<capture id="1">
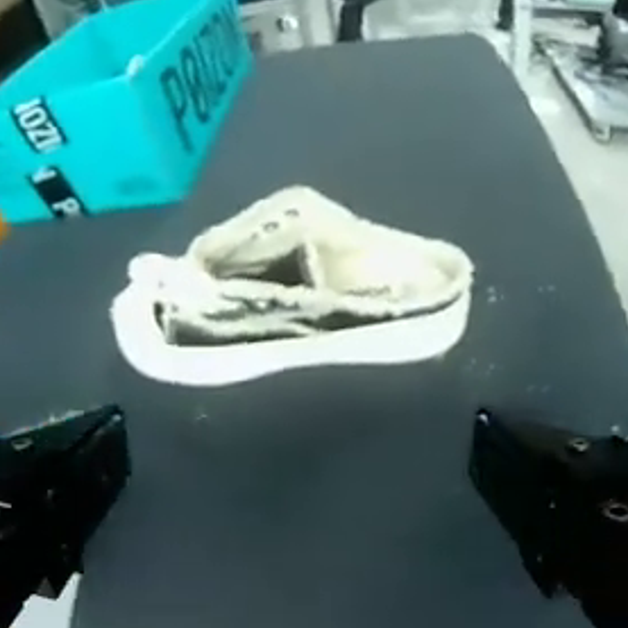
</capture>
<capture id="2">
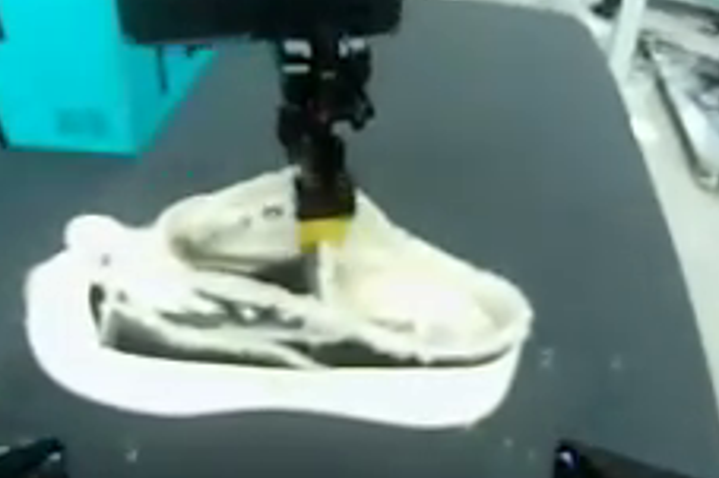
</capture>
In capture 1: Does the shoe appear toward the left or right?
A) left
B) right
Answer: A
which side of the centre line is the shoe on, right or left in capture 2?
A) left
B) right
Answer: A
